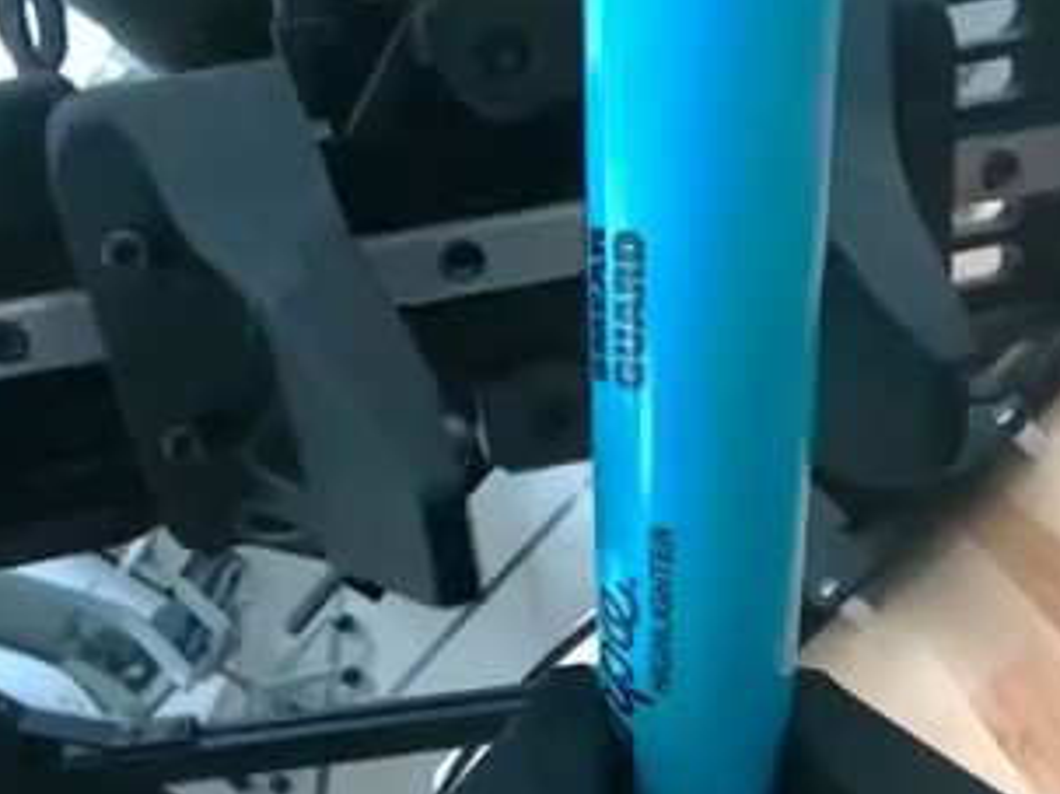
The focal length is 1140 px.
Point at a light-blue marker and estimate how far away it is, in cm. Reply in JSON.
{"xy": [690, 334], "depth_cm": 7.5}
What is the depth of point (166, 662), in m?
3.207
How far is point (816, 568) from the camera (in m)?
0.512
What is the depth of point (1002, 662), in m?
0.431
